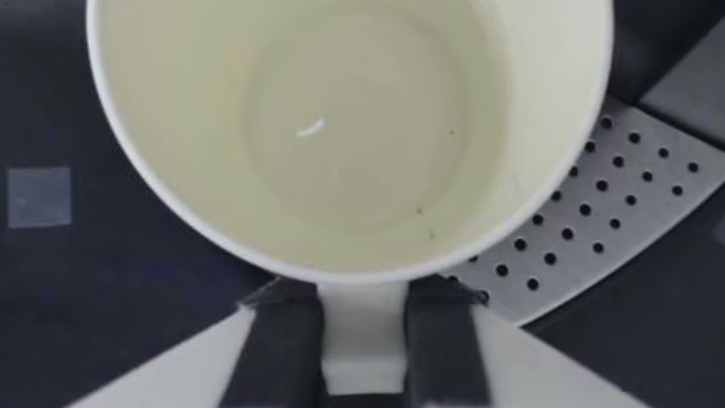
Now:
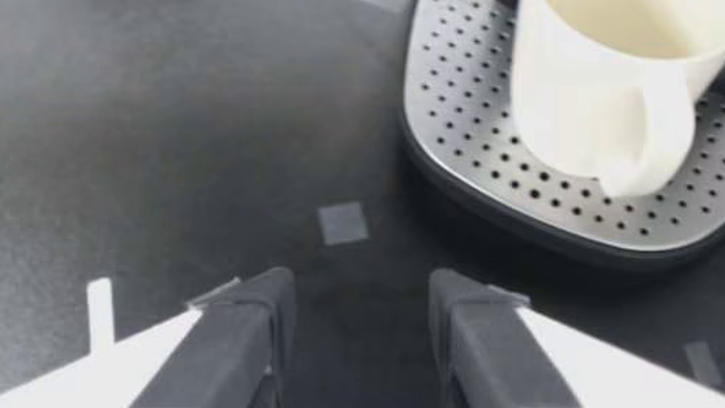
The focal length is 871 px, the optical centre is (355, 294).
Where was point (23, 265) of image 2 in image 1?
out of view
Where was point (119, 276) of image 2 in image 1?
out of view
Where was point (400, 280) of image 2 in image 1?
[101, 300]
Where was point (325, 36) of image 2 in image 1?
out of view
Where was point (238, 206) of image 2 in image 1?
out of view
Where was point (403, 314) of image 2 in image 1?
[94, 352]
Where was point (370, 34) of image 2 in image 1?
out of view
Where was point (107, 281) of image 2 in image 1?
out of view
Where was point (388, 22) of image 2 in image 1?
out of view
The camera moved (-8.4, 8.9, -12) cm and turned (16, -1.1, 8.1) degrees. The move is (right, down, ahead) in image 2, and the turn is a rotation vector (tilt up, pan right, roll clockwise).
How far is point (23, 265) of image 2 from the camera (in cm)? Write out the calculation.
Match in image 1: out of view, so can't triangulate
Estimated depth ≈ 36.8 cm
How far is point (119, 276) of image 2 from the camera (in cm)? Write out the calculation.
Match in image 1: out of view, so can't triangulate
Estimated depth ≈ 36.6 cm
